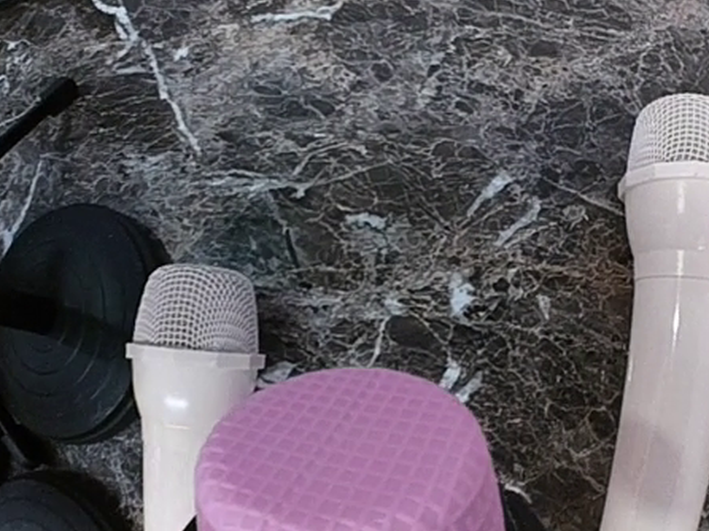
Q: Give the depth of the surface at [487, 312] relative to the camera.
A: 19.2cm
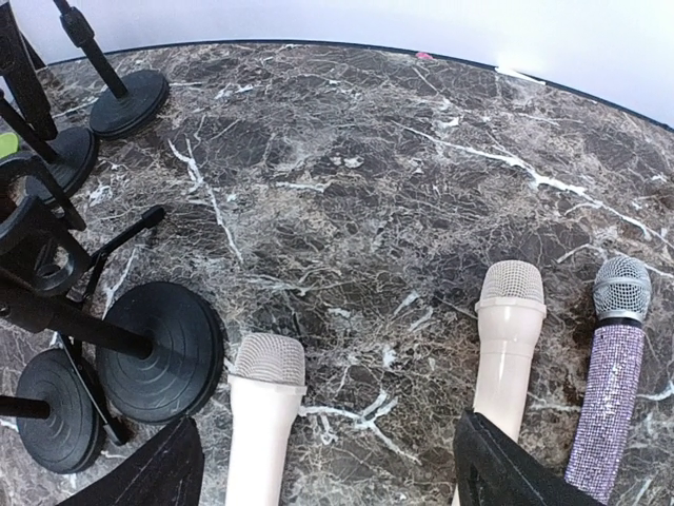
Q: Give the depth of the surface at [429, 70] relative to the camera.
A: 34.7cm
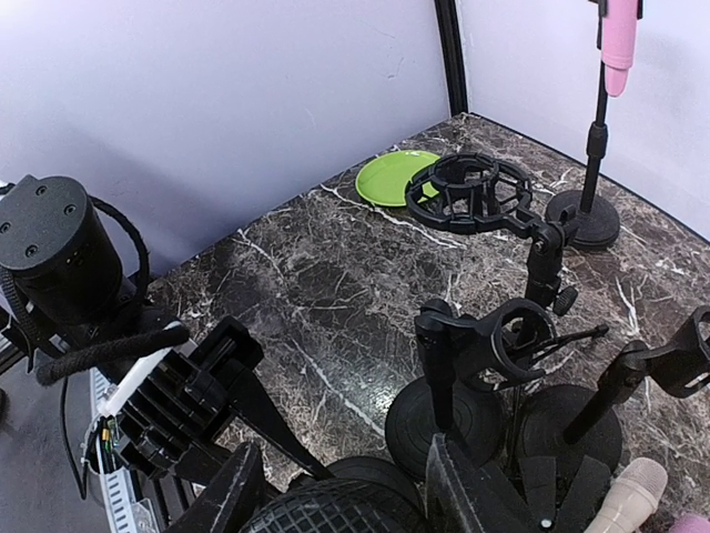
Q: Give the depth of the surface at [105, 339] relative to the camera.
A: 17.7cm
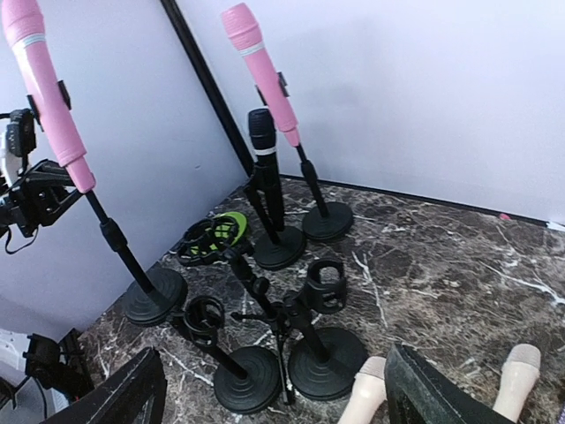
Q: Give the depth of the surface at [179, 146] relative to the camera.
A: 80.1cm
